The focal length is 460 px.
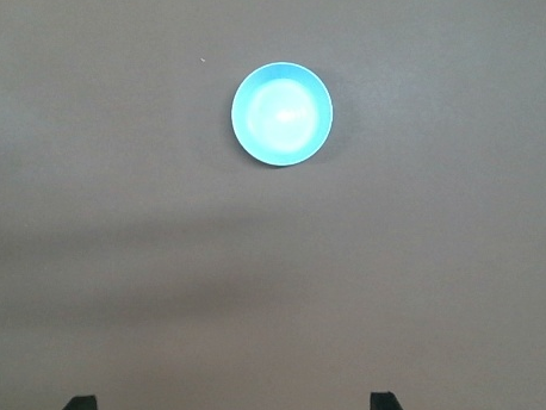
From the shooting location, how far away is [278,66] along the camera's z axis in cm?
57.2

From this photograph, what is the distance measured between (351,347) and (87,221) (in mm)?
401

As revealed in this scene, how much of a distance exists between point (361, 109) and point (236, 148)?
0.167 meters

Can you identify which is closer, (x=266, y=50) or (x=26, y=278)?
(x=266, y=50)

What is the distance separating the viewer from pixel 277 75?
58.5 cm

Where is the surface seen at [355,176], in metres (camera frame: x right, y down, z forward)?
(0.107, -0.036, 0.604)

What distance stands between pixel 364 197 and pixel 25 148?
45.3cm

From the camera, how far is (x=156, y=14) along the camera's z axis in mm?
586

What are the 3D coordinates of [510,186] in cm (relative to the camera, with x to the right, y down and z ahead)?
(30.6, -2.3, 59.9)

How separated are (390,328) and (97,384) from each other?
42.7 centimetres

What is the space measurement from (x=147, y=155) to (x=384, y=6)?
35.0cm

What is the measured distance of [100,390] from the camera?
2.131 ft

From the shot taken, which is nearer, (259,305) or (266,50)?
(266,50)

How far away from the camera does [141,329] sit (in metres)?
0.637

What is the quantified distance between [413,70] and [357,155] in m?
0.123

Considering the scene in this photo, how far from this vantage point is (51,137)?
60.8 cm

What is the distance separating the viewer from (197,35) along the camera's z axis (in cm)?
58.7

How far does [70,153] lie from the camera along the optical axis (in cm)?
61.0

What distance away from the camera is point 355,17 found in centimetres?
58.0

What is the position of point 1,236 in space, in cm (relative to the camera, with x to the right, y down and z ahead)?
(-37.6, 4.4, 62.7)
